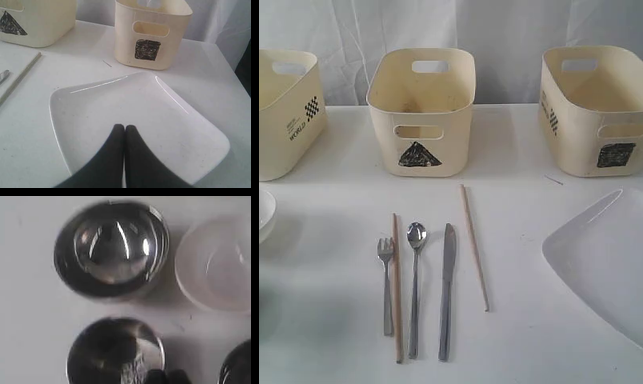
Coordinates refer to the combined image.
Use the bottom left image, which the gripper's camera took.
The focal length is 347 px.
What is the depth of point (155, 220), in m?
0.347
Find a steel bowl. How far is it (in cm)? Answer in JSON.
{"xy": [111, 247], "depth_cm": 36.0}
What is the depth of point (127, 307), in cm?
40.6
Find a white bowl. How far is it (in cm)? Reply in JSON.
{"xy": [235, 263], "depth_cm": 40.9}
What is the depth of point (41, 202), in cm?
49.7
